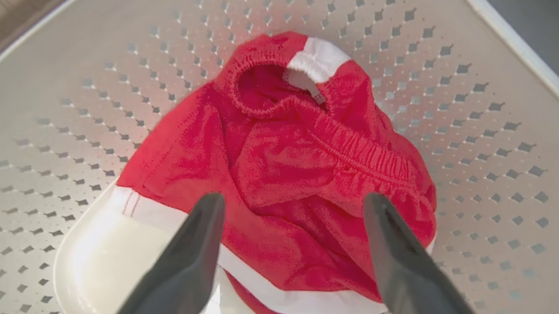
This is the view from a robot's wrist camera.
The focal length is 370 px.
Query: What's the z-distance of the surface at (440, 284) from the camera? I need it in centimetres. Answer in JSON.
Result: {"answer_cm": 7.1}
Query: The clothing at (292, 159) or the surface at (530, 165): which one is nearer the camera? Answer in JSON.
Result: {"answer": "surface at (530, 165)"}
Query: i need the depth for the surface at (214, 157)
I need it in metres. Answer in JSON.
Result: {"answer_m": 0.236}
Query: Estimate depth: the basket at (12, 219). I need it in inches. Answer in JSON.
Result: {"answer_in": 8.0}
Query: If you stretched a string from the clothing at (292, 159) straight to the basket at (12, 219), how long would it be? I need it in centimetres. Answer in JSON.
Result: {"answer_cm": 15.5}
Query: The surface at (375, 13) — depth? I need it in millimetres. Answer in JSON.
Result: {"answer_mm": 195}
